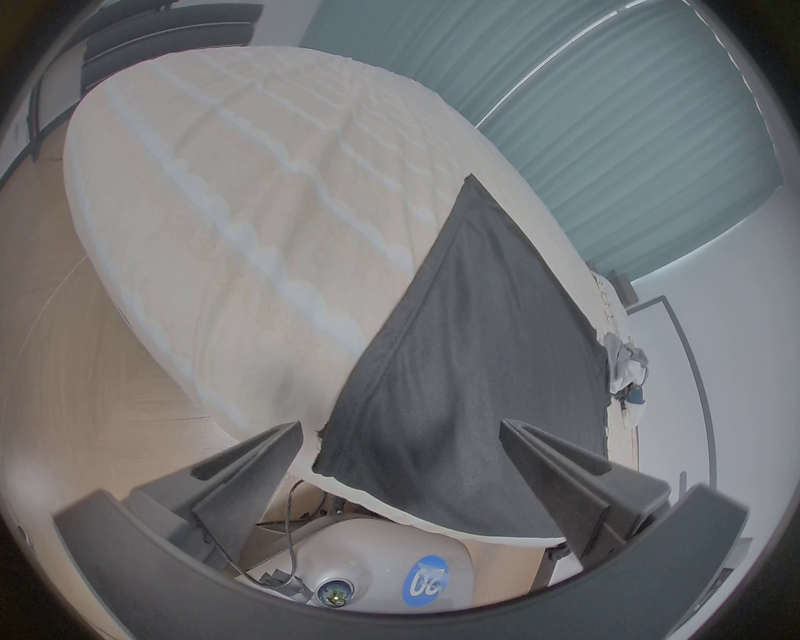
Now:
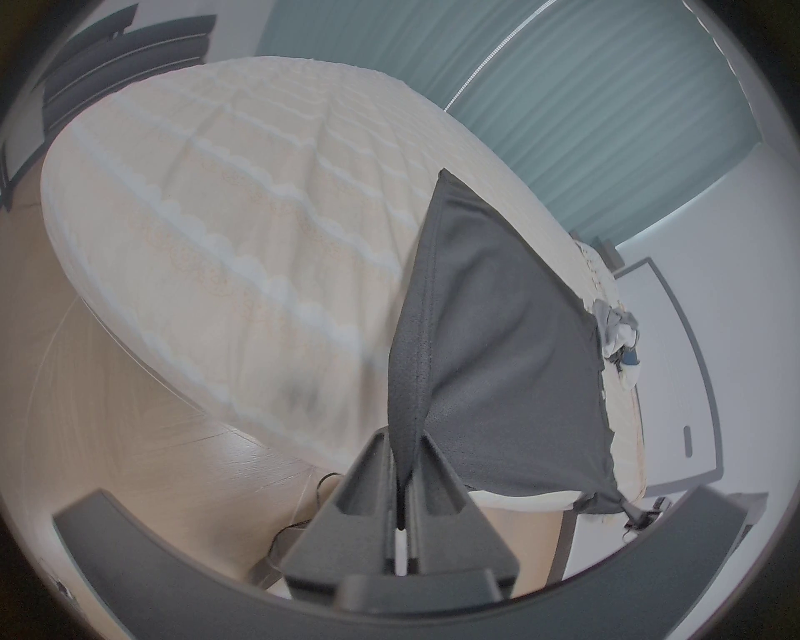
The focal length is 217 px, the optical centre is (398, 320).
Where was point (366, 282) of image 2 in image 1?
[369, 271]
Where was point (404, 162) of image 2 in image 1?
[429, 163]
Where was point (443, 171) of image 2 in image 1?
[469, 177]
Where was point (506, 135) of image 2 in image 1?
[534, 159]
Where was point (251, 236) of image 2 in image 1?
[251, 203]
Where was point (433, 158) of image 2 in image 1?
[460, 166]
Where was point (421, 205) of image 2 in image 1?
[441, 206]
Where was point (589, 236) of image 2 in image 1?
[605, 269]
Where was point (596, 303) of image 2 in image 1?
[607, 336]
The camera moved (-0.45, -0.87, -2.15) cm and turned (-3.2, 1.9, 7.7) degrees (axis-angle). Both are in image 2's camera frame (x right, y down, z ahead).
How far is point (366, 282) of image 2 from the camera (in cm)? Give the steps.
In image 1: (369, 271)
Lens distortion: small
With the camera's turn undone = (369, 271) rotated by (3.2, -1.9, -7.7) degrees = (354, 263)
Shift in y = 263 - 282 = -19 px
Pixels from centre = 263 - 320 = -57 px
Depth = (focal length * move down - pixels from centre * move ahead) / shift = (217 * (-0.87) - (-57) * (-2.15)) / (-19) = (-188.79 - 122.55) / (-19) = -311.34 / (-19) = 16.4 cm
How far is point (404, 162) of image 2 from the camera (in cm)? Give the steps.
In image 1: (429, 163)
Lens distortion: too large to triangulate
Depth: about 27.8 cm
